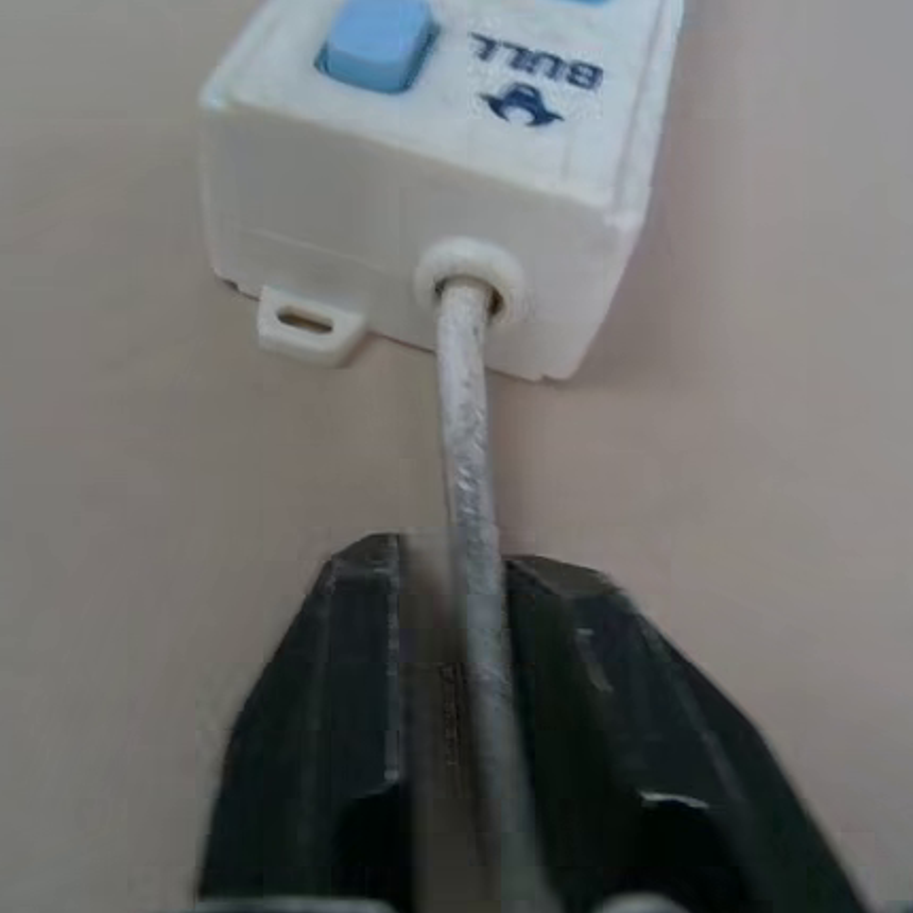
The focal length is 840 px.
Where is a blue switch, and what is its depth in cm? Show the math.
Position in the image: (372, 32)
Edges: (336, 18), (425, 58)
Size in the image = √((425 - 336)² + (58 - 18)²) = 98 px
Real size ≈ 1.3 cm
Distance from the camera = focal length · real size / size in the image = 840 · 1.3 / 98 = 11.1 cm
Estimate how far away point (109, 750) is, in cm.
10.0
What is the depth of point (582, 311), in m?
0.124
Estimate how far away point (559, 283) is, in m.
0.122
